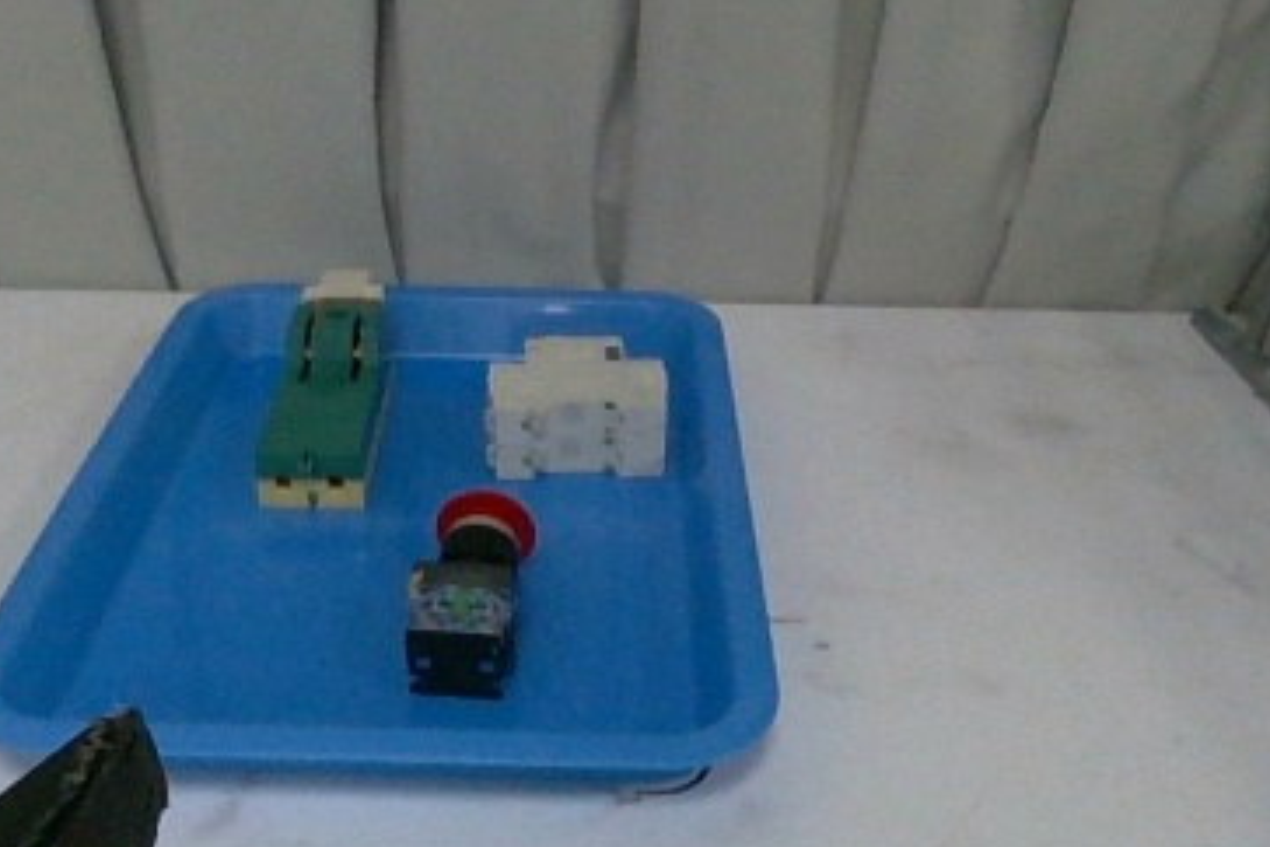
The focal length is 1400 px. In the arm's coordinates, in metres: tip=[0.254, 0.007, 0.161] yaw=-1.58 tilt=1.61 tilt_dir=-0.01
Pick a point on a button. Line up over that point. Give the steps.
Button: at (470, 600)
Where the gripper would land: below the picture
Offset right in the picture ≈ -0.040 m
Offset up in the picture ≈ 0.317 m
Picture right, in the arm's axes = (cos(yaw), sin(yaw)) = (cos(-1.58), sin(-1.58)) = (-0.009, -1.000)
Picture up, in the arm's axes = (-sin(yaw), cos(yaw)) = (1.000, -0.009)
Move = offset right * picture right + offset up * picture up = -0.040 * (-0.009, -1.000) + 0.317 * (1.000, -0.009) = (0.317, 0.037) m
Goal = tip + move = (0.254, 0.007) + (0.317, 0.037) = (0.571, 0.044) m
Length of the move = sqrt(0.317^2 + 0.037^2) = 0.319 m
Lined up before moving (within 0.02 m)? 0.319 >= 0.02, so no
